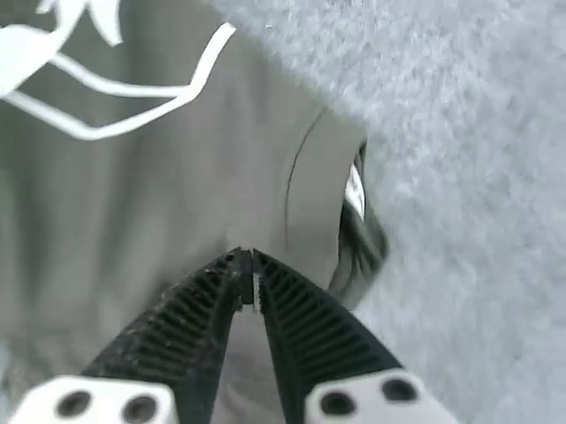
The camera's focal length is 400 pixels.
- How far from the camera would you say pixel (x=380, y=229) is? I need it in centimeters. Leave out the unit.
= 18.8
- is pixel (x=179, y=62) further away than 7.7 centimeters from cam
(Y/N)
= Y.
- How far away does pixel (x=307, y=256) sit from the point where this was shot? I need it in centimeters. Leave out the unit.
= 17.4
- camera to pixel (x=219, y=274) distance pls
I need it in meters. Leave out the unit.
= 0.121
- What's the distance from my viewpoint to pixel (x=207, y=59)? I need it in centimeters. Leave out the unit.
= 15.6
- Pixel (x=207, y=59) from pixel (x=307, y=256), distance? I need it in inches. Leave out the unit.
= 3.5
